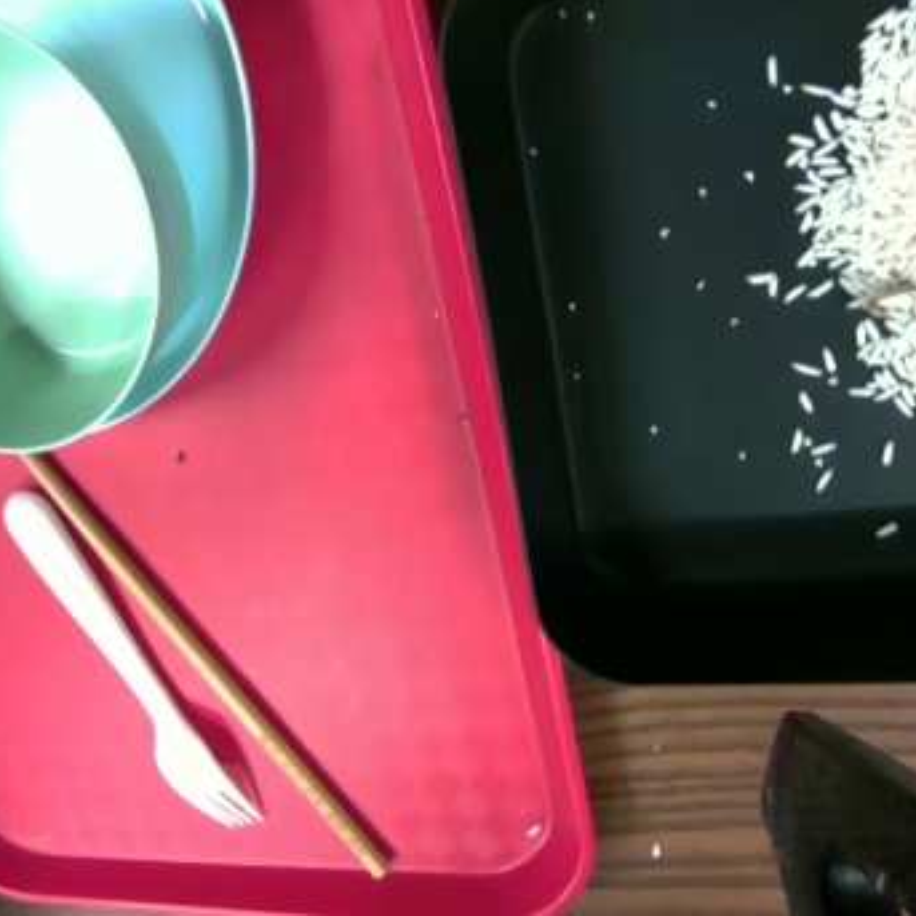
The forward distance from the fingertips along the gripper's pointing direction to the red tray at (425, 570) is 16.7 cm.
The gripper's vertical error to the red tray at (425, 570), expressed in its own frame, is 8.7 cm down.
